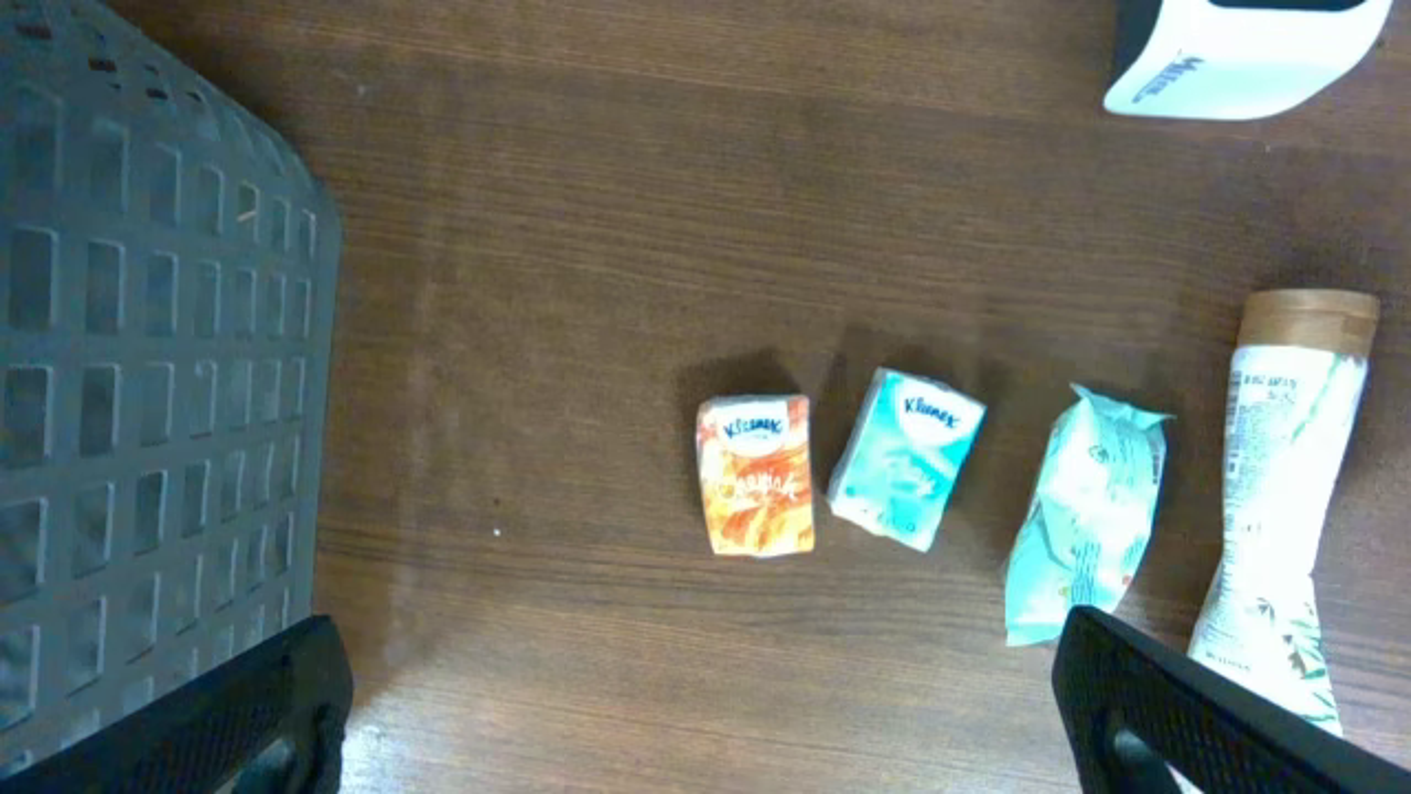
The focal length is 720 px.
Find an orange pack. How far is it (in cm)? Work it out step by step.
Pixel: (752, 428)
Opposite edges: (751, 399), (758, 555)
Span in the image = √((758 - 751)² + (555 - 399)²) = 156 px
Actual span ≈ 7.7 cm
Depth = focal length × actual span / span in the image = 720 × 7.7 / 156 = 35.5 cm
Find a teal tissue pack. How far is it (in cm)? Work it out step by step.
Pixel: (918, 420)
Opposite edges: (873, 533), (934, 381)
Span in the image = √((934 - 873)² + (533 - 381)²) = 164 px
Actual span ≈ 7.8 cm
Depth = focal length × actual span / span in the image = 720 × 7.8 / 164 = 34.2 cm
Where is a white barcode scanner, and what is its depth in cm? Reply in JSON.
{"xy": [1222, 58], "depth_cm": 30.1}
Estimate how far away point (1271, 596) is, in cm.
32.2
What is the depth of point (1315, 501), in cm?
32.1
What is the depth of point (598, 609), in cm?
38.0
